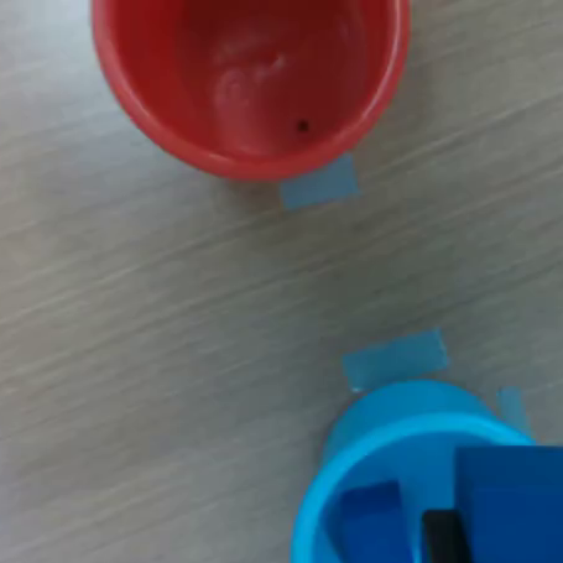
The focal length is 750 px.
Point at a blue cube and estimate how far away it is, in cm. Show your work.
Location: (371, 532)
Edges: (333, 538), (405, 523)
Size in the image = √((405 - 333)² + (538 - 523)²) = 74 px
Real size ≈ 3.2 cm
Depth = focal length · real size / size in the image = 750 · 3.2 / 74 = 32.4 cm
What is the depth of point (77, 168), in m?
0.31
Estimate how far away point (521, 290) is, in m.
0.32
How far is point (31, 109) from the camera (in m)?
0.30
